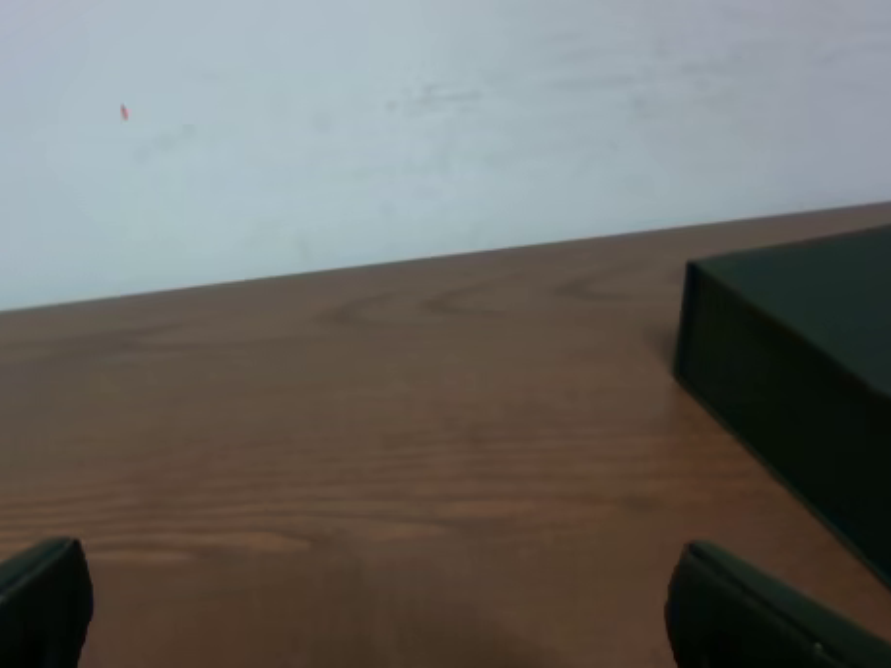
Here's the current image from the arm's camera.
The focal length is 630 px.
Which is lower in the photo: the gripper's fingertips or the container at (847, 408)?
the gripper's fingertips
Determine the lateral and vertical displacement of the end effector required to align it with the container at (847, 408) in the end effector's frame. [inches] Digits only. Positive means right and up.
(8.1, -2.7)
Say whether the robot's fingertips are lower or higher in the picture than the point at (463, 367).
lower
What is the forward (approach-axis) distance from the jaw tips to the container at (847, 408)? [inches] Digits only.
6.3
